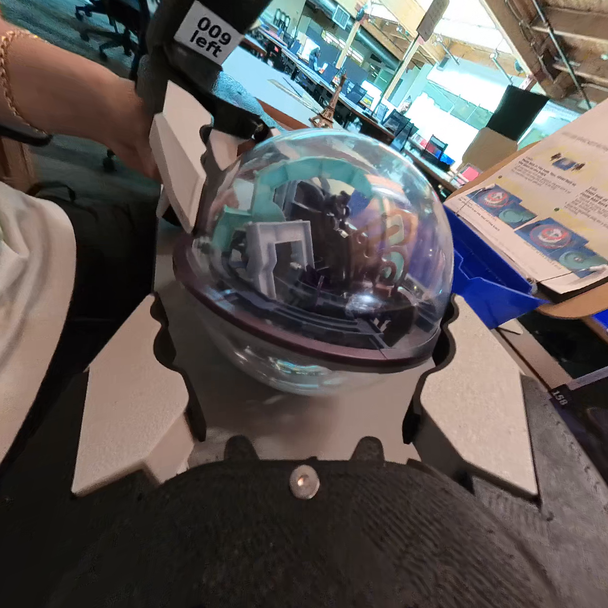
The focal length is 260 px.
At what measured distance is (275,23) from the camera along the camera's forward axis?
462.0cm

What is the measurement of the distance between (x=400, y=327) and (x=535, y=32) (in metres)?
7.81

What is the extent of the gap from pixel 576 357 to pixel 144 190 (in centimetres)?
257.6

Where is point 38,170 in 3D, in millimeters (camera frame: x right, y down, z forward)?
(-1206, -605, 1160)

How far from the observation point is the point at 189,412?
68mm

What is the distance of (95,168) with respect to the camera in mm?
1349

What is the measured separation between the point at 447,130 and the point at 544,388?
606.0cm

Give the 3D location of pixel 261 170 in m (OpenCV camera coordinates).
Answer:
(-0.019, -0.060, 0.114)

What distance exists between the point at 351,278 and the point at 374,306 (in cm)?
1.4

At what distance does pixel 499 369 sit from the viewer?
0.08m

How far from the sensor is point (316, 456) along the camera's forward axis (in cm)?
17.0

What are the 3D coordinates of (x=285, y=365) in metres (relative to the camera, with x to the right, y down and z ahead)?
(-0.008, 0.027, 0.111)

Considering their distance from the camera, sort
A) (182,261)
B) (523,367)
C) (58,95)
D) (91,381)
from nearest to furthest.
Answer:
(91,381), (182,261), (58,95), (523,367)

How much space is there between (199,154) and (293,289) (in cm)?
9.0

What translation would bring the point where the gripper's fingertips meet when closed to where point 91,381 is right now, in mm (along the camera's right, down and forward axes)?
(-62, 37, -79)

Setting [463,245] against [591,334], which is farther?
[591,334]

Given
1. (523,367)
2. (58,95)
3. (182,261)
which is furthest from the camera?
(523,367)

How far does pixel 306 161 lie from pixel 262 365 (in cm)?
9.3

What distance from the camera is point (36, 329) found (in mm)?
195

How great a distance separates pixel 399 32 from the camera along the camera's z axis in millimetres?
4986

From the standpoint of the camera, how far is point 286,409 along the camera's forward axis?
18.2 cm

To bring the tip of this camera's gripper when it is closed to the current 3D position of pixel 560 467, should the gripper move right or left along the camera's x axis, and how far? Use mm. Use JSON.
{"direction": "right", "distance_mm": 56}

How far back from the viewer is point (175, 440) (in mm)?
64

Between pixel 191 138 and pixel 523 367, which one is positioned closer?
pixel 191 138

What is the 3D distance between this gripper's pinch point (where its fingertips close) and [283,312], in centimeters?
6.0

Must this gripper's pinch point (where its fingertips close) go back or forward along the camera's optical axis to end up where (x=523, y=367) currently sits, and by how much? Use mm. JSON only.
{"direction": "forward", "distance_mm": 290}

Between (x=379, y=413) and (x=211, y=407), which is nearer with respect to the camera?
(x=211, y=407)
